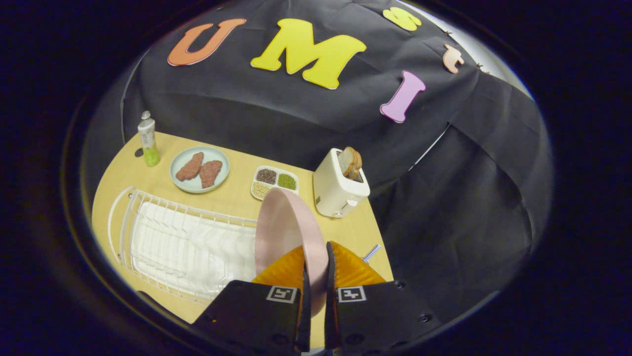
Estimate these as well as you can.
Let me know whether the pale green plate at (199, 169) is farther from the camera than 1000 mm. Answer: No.
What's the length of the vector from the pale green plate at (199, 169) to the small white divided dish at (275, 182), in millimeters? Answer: Going straight from the pale green plate at (199, 169) to the small white divided dish at (275, 182) covers 279 mm.
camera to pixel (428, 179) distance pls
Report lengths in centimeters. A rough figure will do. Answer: The z-distance from the camera to pixel (428, 179) is 76 cm.
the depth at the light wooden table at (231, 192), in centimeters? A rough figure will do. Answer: In this image, the depth of the light wooden table at (231, 192) is roughly 44 cm.
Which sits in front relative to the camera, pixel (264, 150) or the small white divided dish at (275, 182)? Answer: Between pixel (264, 150) and the small white divided dish at (275, 182), the one closer to the camera is the small white divided dish at (275, 182).
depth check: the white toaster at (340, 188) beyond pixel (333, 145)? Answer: No.
